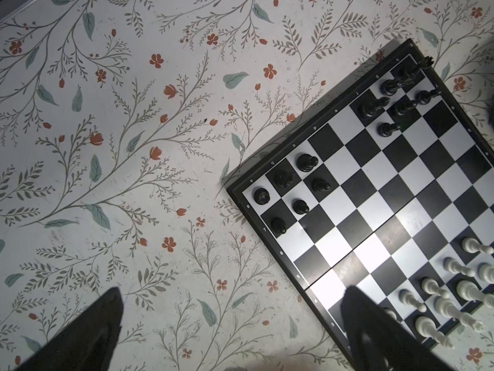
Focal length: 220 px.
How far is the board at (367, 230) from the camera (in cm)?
25.9
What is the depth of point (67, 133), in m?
0.275
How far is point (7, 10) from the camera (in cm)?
28.7
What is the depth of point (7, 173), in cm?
27.2
